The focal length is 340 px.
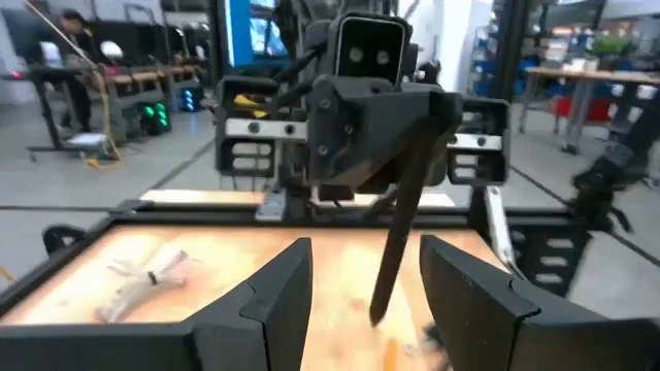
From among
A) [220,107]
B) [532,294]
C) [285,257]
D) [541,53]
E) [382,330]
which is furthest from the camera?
[541,53]

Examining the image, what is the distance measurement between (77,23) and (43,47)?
0.861 m

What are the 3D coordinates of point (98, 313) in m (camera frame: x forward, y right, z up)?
(0.425, -0.301, -0.160)

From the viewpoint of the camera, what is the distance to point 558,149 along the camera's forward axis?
4308 mm

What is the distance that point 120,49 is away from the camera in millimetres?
4429

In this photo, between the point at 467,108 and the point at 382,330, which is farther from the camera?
the point at 382,330

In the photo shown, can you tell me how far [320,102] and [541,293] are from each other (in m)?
0.143

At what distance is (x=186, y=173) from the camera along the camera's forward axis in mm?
3343

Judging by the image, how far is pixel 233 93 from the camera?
0.651ft

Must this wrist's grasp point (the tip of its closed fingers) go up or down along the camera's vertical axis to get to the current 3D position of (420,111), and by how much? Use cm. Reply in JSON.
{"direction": "up", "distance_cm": 4.9}

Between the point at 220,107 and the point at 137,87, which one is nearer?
the point at 220,107

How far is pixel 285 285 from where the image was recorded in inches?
2.82

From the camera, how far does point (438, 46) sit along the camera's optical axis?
17.599 ft

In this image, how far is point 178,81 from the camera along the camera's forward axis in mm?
5450

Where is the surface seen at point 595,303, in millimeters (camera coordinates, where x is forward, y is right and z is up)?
(1716, 1366, -595)

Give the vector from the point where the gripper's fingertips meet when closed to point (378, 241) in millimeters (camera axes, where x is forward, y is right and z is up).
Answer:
(515, 76, -79)

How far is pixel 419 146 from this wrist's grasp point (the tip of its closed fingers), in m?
0.060

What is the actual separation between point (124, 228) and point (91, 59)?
4.470 m

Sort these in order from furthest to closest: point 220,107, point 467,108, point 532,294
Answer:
point 467,108 → point 220,107 → point 532,294

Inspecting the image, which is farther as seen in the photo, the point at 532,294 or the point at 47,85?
the point at 47,85

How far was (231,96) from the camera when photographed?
0.197 meters

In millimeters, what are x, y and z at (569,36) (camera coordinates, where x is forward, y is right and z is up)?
(4394, 3154, 2031)

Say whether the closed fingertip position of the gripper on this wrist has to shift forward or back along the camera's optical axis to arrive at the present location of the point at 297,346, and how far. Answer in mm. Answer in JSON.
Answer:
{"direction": "back", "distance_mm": 28}

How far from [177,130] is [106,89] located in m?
1.154

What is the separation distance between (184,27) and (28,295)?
19.163 feet

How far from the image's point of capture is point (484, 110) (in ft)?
0.740

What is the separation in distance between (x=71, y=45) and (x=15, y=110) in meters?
2.755
